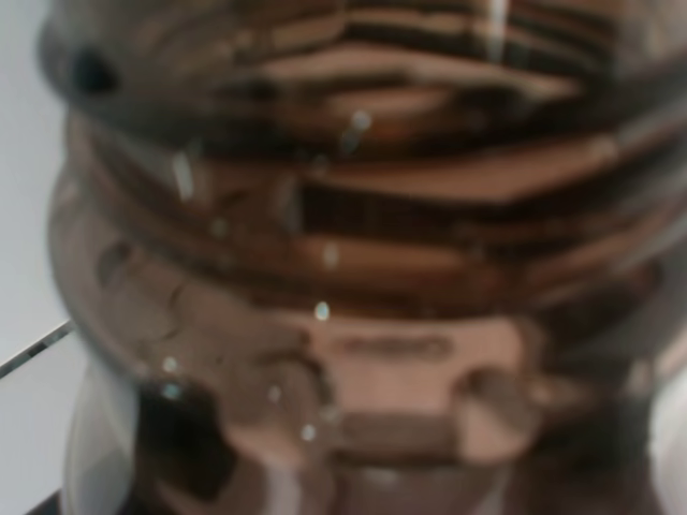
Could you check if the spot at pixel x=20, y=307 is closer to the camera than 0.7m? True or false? True.
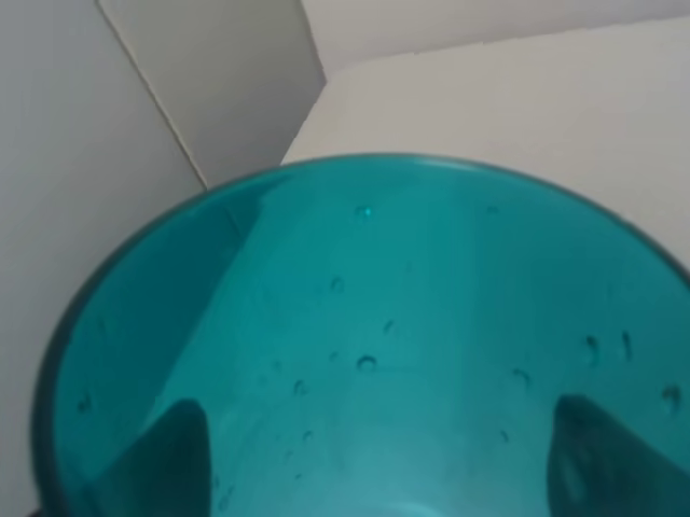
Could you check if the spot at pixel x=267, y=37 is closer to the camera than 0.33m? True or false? False.
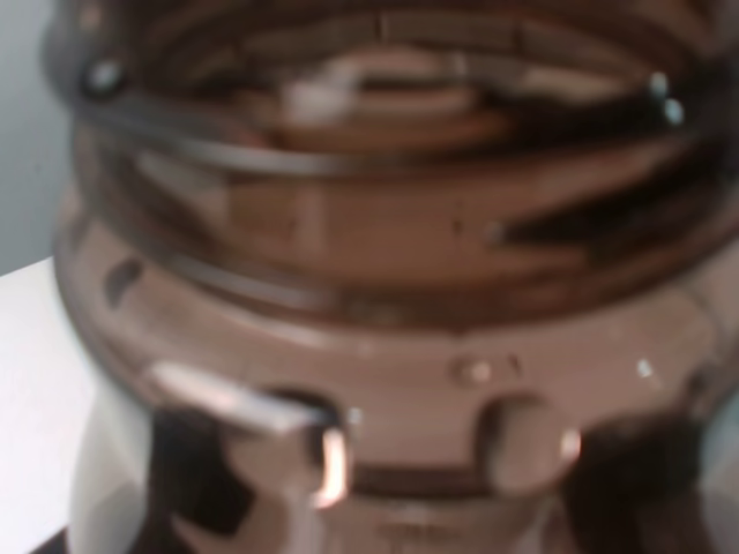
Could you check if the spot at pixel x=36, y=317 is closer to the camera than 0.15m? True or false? False.
